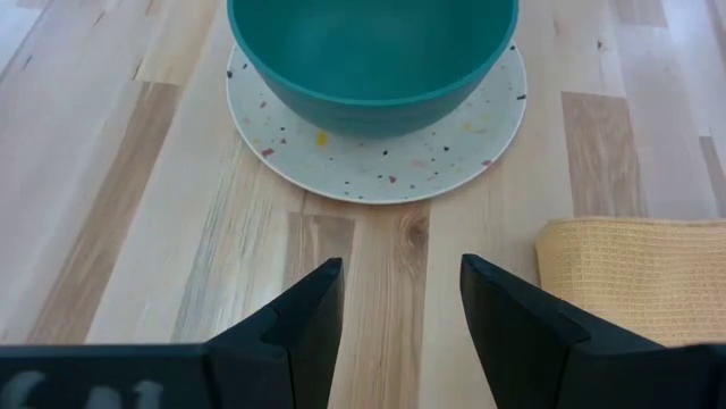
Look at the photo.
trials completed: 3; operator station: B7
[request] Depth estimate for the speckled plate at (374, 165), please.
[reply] 22.9 centimetres.
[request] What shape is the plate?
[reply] Round
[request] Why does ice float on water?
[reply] Ice floats because it is less dense than liquid water.
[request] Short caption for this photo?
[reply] Teal bowl on a speckled plate
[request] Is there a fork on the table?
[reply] No, there isn't.
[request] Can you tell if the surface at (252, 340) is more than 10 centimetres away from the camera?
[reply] No.
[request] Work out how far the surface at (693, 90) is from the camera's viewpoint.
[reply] 26.2 centimetres.
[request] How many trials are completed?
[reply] 3 trials are completed.
